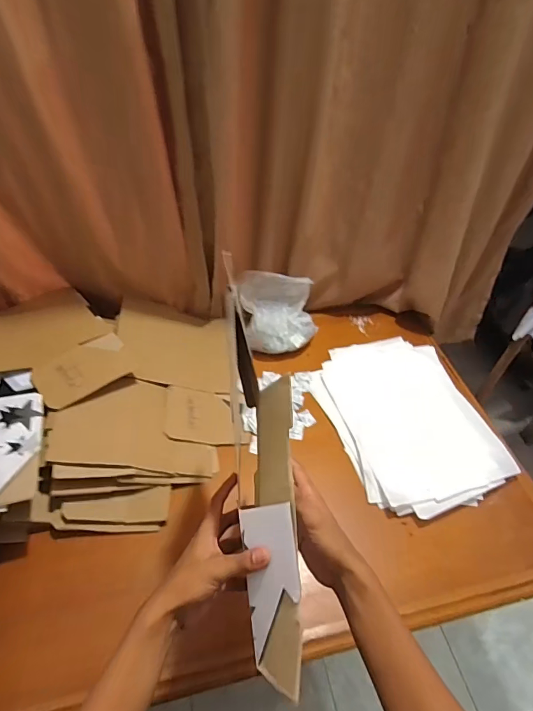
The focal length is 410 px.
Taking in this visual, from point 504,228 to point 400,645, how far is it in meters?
1.01

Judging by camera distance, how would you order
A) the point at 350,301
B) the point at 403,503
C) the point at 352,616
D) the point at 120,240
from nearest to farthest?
the point at 352,616 → the point at 403,503 → the point at 120,240 → the point at 350,301

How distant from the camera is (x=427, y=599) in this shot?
2.624 feet

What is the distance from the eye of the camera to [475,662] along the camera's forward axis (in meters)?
1.28

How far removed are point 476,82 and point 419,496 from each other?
77.2 centimetres

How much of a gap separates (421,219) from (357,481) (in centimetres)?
61.2

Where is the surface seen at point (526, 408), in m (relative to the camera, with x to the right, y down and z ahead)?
(1.233, 0.252, 1.949)

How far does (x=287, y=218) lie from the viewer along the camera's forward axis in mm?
951

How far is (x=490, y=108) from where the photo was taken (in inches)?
29.93

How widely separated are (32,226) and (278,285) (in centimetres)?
57.3

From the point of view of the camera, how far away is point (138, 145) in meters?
0.75

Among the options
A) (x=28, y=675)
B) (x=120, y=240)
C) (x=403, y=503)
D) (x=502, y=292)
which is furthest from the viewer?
(x=502, y=292)

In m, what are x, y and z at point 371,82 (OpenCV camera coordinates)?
(0.196, -0.510, 0.768)

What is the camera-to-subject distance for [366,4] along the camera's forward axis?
67.9cm

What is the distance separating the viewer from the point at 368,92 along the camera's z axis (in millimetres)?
782

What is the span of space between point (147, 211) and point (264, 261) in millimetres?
308

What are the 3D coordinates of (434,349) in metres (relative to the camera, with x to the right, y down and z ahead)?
(0.449, -0.016, 1.100)

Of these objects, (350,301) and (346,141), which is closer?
(346,141)

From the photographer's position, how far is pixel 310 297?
3.783ft

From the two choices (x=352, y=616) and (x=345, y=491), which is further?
(x=345, y=491)

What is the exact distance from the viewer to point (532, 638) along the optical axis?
4.368ft

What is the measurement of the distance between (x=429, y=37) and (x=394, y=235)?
0.39 metres

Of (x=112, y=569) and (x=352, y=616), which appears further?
(x=112, y=569)
